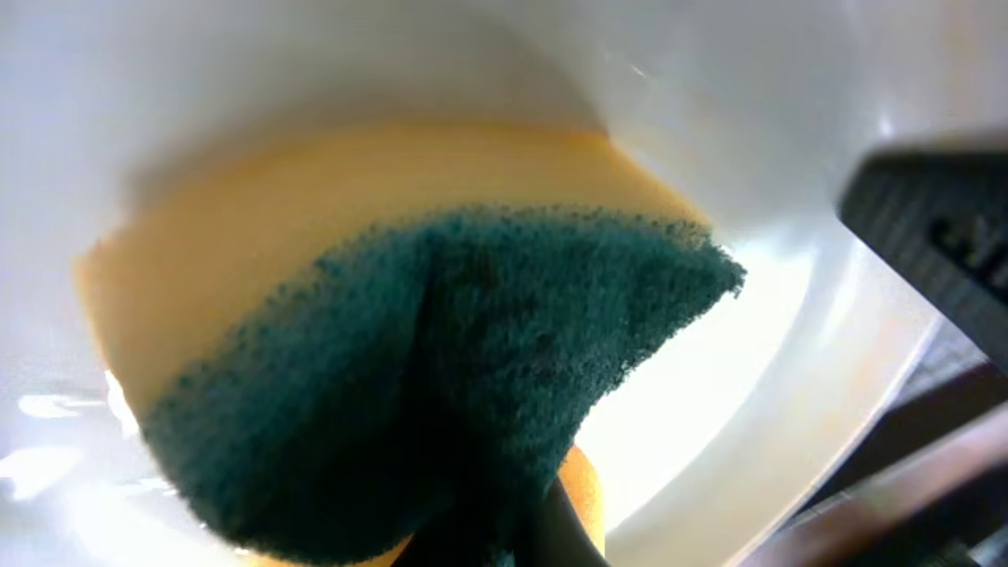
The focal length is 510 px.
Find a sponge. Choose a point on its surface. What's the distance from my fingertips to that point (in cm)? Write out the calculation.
Where the fingertips would meet: at (500, 465), depth ~ 9.5 cm
Sponge: at (394, 238), depth ~ 6.5 cm
Ahead = object depth - fingertip depth = 6.5 - 9.5 = -3.0 cm
Right of the fingertips ~ -1.3 cm
Down from the fingertips ~ -4.0 cm
Straight-line distance = sqrt(ahead**2 + right**2 + down**2) = sqrt((-3.0)**2 + (-1.3)**2 + (-4.0)**2) = 5.2 cm
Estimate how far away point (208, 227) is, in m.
0.065
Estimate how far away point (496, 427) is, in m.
0.074
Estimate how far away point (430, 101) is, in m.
0.070
